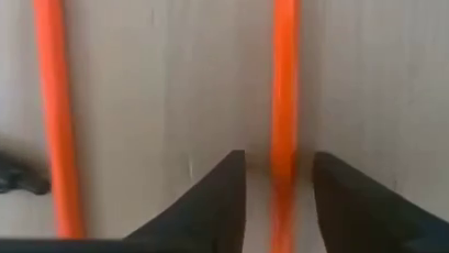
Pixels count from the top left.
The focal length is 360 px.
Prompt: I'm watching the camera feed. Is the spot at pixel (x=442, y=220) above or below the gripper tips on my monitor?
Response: below

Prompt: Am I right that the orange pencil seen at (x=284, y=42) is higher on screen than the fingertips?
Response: yes

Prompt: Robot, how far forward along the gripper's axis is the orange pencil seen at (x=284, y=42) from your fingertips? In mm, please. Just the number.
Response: 6

